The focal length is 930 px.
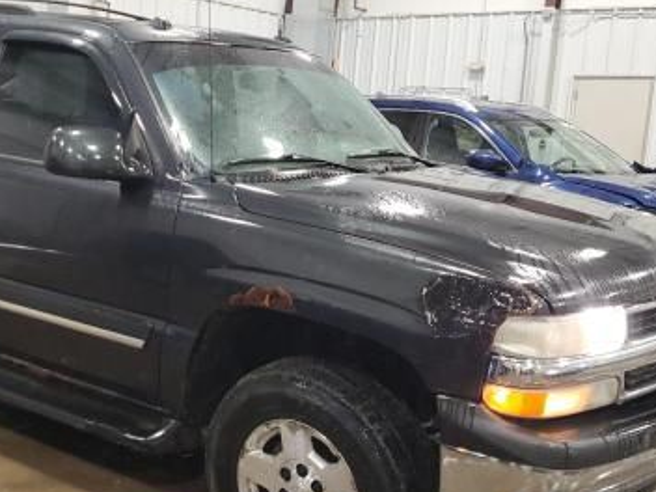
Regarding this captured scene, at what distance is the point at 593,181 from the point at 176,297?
470 cm

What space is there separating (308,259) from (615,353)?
35.9 inches

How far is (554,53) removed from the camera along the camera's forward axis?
12790 mm

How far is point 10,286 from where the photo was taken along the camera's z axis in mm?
3473

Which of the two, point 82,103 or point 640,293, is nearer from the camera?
point 640,293

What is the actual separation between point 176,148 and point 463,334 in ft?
3.95

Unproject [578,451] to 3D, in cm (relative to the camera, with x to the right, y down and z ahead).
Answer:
(67, 56, 258)

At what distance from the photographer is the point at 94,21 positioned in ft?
11.6

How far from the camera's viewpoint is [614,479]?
2.70m

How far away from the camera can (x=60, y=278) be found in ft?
10.9

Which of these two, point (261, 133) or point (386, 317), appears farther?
point (261, 133)

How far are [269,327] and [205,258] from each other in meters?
0.32

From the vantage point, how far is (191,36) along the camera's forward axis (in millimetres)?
3647

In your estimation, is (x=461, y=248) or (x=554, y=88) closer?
(x=461, y=248)

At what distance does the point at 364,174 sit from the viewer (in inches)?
136

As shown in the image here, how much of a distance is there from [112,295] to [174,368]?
0.36 metres

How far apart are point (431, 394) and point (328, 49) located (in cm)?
1298

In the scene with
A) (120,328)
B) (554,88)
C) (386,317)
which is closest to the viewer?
(386,317)

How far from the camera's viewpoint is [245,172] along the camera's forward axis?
3.19 metres

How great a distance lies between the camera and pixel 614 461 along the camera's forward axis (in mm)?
2676

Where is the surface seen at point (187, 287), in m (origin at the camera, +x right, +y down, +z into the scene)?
(-0.46, 0.14, 3.02)

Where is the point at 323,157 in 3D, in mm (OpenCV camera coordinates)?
(-22, -332, 3525)

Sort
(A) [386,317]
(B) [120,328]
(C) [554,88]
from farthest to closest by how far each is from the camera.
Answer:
(C) [554,88] > (B) [120,328] > (A) [386,317]
